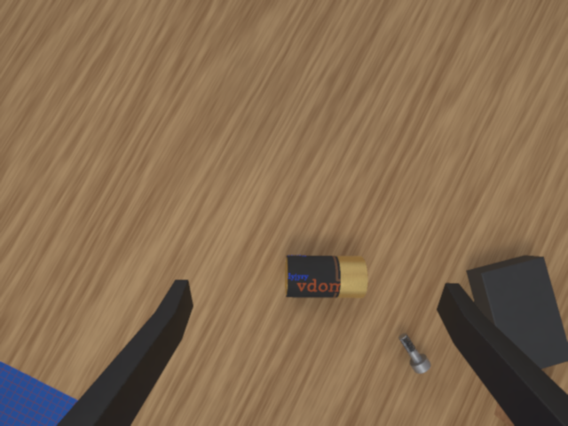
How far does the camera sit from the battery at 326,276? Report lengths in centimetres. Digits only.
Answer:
24.7
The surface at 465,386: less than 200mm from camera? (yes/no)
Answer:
no
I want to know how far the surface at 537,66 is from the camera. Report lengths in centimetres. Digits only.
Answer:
30.4
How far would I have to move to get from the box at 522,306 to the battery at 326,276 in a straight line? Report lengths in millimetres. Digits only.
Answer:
164
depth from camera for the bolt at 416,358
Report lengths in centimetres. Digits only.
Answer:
26.8
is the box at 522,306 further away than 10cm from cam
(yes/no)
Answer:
yes
